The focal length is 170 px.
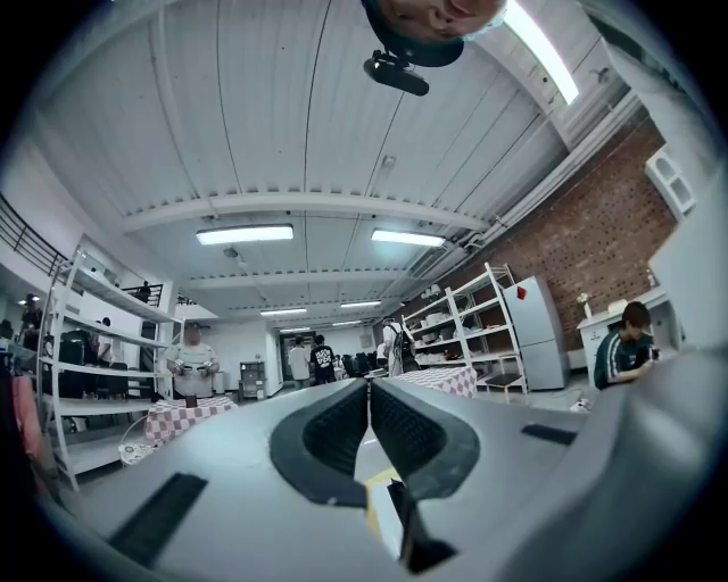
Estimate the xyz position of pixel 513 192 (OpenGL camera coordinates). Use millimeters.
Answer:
(2485, 1696, -2087)

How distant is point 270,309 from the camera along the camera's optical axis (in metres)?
4.501

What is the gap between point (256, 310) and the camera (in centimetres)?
448.6

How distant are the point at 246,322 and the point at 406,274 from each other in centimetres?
496.3

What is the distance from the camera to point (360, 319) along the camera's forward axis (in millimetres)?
5184

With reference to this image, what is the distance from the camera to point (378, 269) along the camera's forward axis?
3.944 metres

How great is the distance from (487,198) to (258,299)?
5.443 m

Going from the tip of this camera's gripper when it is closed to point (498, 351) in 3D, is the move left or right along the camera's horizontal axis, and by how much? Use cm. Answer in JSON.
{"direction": "right", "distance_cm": 230.7}

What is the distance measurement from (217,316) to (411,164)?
598.4 cm

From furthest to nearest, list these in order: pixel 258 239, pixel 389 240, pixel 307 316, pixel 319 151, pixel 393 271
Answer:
pixel 307 316, pixel 393 271, pixel 389 240, pixel 258 239, pixel 319 151

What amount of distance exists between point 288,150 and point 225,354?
5628 mm

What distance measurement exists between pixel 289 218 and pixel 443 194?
2190 mm

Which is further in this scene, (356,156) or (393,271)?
(393,271)

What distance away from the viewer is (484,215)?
263.4 centimetres

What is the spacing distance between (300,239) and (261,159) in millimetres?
1356

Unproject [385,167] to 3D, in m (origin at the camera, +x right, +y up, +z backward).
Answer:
(0.218, 1.415, -1.662)

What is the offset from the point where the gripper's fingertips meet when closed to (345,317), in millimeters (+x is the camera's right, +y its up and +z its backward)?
(-630, -697, -5058)

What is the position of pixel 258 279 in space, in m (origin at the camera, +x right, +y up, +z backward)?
(-2.162, 0.289, -3.132)

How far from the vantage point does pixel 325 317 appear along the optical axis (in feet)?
16.791

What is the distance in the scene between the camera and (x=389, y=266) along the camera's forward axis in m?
3.880

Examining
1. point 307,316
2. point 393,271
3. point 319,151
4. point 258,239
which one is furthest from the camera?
point 307,316

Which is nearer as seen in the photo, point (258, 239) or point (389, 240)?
point (258, 239)

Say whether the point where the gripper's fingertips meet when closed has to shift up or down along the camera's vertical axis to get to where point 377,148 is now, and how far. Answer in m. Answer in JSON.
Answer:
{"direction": "up", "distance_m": 1.536}

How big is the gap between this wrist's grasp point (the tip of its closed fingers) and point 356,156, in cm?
201.9

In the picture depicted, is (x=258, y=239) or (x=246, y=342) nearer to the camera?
(x=258, y=239)

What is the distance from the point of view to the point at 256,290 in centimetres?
362.9

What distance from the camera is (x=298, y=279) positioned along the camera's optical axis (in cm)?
341.0
